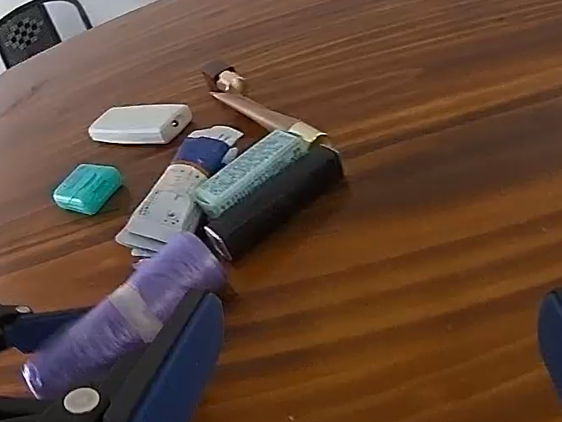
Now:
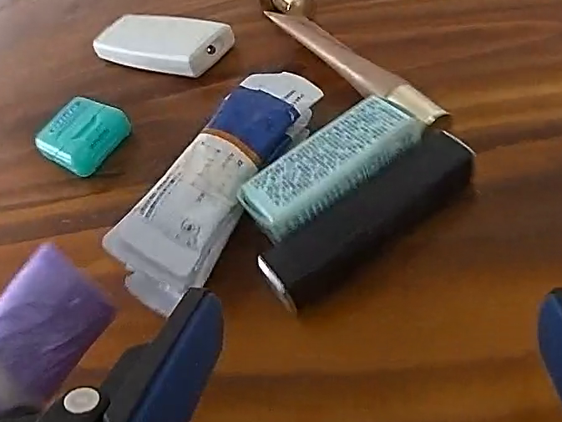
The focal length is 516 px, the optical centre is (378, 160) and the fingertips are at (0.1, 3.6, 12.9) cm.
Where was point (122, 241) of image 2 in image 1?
[130, 233]
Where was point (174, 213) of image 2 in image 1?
[162, 209]
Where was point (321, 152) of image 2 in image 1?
[242, 164]
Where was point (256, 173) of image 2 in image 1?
[205, 181]
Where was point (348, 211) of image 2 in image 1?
[260, 194]
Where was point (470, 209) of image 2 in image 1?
[346, 191]
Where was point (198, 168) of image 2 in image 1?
[171, 182]
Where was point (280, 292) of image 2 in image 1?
[219, 244]
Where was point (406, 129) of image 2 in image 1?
[296, 145]
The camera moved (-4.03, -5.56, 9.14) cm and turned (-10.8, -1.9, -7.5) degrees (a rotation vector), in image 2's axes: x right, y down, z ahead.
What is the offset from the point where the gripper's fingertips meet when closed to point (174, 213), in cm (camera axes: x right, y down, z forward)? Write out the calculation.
Match in image 1: (162, 209)
Lens distortion: significant, but it mostly cancels in the depth
Corrected for the turn = (162, 209) rotated by (10.8, 1.9, 7.5) degrees = (183, 84)
Parallax in y = 84 - 213 = -129 px
Pixels from centre = 84 - 160 = -76 px
Depth = (focal length × move down - pixels from centre × move ahead) / parallax = (516 × (-5.56) - (-76) × 9.14) / (-129) = (-2868.96 - (-694.64)) / (-129) = -2174.32 / (-129) = 16.9 cm
Right of the camera ≈ -7.1 cm
Down from the camera ≈ 1.8 cm
From the fingertips = (right, down, depth) - fingertips = (-7.1, 1.8, 16.9) - (0.1, 3.6, 12.9) = (-7.2, -1.8, 4.0) cm
Would closing now pinch that exact spot? no
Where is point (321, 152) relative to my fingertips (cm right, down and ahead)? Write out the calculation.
Match in image 1: (242, 164)
Lens distortion: small
Corrected for the turn = (242, 164) rotated by (10.8, 1.9, 7.5) degrees = (265, 49)
Parallax in y = 49 - 152 = -103 px
Pixels from centre = 49 - 160 = -111 px
Depth = (focal length × move down - pixels from centre × move ahead) / parallax = (516 × (-5.56) - (-111) × 9.14) / (-103) = (-2868.96 - (-1014.54)) / (-103) = -1854.42 / (-103) = 18.0 cm
Right of the camera = (x - centre x) × depth / focal length = (321 - 378) × 18.0 / 516 = -2.0 cm
Down from the camera = (y - centre y) × depth / focal length = (152 - 160) × 18.0 / 516 = -0.3 cm
From the fingertips = (right, down, depth) - fingertips = (-2.0, -0.3, 18.0) - (0.1, 3.6, 12.9) = (-2.1, -3.9, 5.1) cm
Would closing now pinch that exact spot? no
